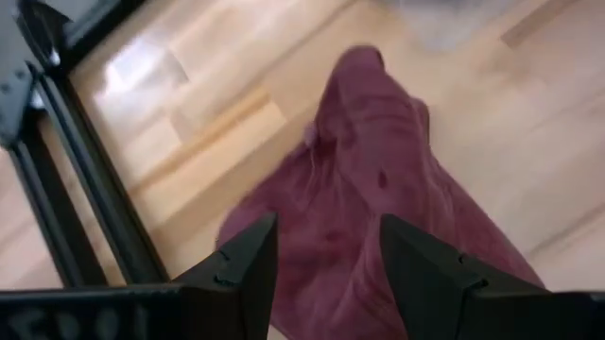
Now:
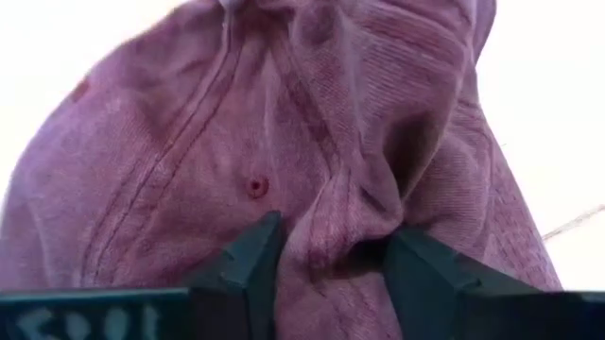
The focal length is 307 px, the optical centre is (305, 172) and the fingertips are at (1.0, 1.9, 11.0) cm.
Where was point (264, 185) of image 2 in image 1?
[337, 240]
